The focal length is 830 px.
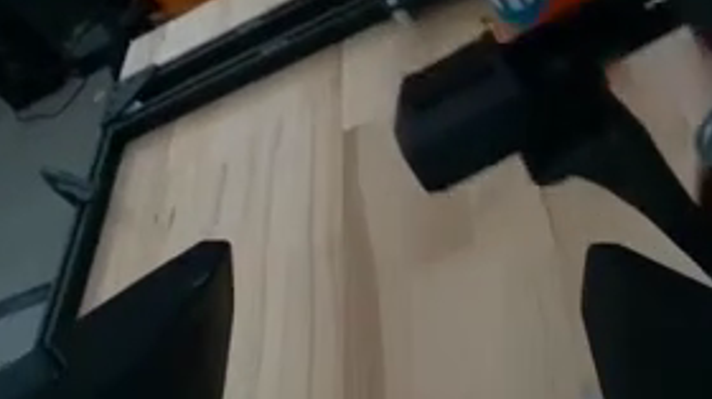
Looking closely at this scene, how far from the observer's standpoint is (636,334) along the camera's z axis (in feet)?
0.305

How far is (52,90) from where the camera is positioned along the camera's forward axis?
121.63 inches

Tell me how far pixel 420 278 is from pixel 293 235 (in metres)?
0.122

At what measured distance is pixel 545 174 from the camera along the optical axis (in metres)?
0.206

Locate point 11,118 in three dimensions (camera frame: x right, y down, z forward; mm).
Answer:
(-1349, -320, 3175)

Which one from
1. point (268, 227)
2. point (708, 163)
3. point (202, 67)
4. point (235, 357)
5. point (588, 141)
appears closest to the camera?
point (588, 141)

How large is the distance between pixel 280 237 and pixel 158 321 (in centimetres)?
52.0

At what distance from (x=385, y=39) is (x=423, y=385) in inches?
12.63

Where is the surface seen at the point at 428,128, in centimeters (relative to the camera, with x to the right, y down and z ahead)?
(1.7, -1.7, 19.8)

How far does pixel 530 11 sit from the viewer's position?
0.486 metres

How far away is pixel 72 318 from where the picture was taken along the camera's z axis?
2.178 feet

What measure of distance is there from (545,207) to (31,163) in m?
2.647

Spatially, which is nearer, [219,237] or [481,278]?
[481,278]

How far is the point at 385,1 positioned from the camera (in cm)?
68.2

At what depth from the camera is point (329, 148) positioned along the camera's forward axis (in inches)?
24.86

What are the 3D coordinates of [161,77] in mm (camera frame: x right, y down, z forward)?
(-193, -122, 808)

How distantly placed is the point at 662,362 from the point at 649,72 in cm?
45.6

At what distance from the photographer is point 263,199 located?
63.6 cm

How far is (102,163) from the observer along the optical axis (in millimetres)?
768

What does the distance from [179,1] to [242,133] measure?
1701mm

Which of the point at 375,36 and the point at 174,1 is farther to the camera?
the point at 174,1

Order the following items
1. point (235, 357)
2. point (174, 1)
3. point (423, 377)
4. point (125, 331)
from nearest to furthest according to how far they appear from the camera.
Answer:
point (125, 331) < point (423, 377) < point (235, 357) < point (174, 1)

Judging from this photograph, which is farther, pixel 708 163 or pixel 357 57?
pixel 357 57
